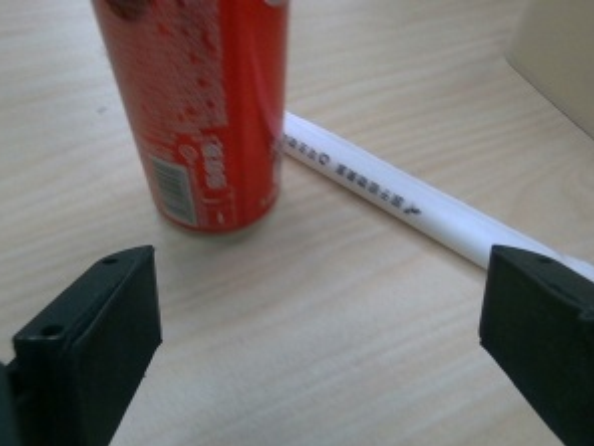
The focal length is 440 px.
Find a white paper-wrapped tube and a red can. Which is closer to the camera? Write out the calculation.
White paper-wrapped tube: pixel (422, 205), depth ≈ 18.1 cm
Red can: pixel (195, 49), depth ≈ 11.2 cm
Depths: 11.2 < 18.1
Answer: red can
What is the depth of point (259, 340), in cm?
15.8
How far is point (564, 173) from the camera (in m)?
0.214
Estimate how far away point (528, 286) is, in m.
0.083
